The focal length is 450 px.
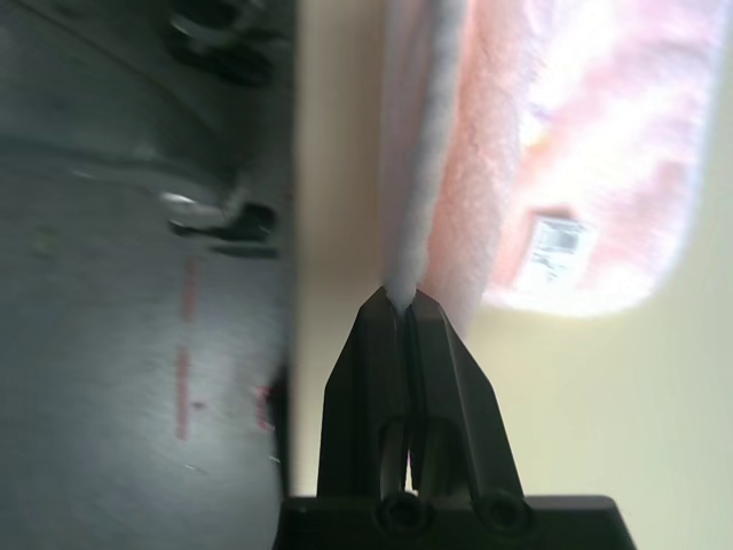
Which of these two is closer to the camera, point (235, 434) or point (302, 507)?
point (302, 507)

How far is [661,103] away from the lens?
6.44 inches

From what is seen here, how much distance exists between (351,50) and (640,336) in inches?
6.45

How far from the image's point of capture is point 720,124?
168 millimetres

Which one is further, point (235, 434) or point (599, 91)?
point (235, 434)

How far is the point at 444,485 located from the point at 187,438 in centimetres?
98.4

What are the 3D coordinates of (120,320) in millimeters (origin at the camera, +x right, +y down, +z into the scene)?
(-482, 92, 907)

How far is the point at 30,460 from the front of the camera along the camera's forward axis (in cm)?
89.4

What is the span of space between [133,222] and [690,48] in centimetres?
93.5

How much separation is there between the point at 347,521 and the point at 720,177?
0.19 m

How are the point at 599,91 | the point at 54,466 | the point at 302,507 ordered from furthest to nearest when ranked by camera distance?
the point at 54,466 > the point at 599,91 > the point at 302,507

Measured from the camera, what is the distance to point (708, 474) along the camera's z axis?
0.19 metres

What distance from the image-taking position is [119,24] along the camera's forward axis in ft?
2.62

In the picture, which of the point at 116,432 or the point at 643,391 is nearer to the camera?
the point at 643,391

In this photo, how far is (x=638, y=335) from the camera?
7.33 inches

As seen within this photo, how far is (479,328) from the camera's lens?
0.18 metres

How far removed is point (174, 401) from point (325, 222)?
0.89 meters

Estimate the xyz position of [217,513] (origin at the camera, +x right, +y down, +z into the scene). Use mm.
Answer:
(-304, 511, 957)

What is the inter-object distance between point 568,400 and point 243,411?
86.8 centimetres

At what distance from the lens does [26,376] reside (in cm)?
88.6

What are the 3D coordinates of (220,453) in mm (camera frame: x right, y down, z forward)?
(-294, 377, 949)

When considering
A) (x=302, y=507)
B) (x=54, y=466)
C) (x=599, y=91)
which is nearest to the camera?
(x=302, y=507)

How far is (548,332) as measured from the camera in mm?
182
